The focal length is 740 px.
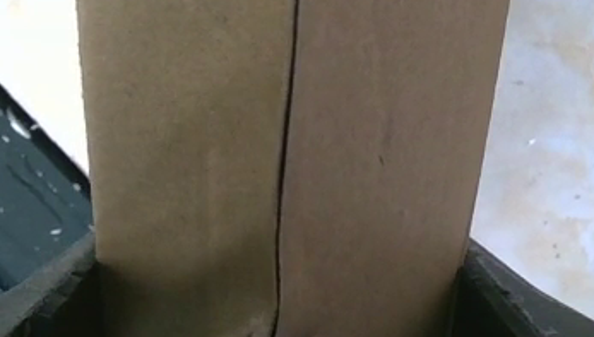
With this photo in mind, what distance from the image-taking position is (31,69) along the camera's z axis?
30.8 cm

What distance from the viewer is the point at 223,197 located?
0.10m

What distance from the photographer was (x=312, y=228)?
9.8cm

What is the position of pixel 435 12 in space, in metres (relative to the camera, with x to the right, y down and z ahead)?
(0.018, -0.021, 0.098)

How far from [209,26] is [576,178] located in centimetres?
26.5

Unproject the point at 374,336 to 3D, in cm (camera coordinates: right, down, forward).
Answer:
(1.2, 2.6, 11.5)

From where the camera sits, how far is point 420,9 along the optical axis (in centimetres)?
9.6

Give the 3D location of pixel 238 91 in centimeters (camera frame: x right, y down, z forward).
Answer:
(-0.7, -1.0, 9.2)

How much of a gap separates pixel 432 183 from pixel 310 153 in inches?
1.02

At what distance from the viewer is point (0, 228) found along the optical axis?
332 mm

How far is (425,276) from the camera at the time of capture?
0.12 meters

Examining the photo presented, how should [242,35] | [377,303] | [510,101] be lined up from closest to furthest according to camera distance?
[242,35]
[377,303]
[510,101]

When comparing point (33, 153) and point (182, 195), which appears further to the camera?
point (33, 153)

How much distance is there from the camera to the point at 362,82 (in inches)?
3.70

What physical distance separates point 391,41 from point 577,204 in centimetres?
25.8

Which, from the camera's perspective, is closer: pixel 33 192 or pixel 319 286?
pixel 319 286

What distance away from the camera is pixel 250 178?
95mm

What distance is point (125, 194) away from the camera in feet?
0.36

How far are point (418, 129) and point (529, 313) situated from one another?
29mm

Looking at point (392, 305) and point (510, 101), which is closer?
point (392, 305)

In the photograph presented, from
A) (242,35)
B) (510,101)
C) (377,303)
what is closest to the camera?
(242,35)
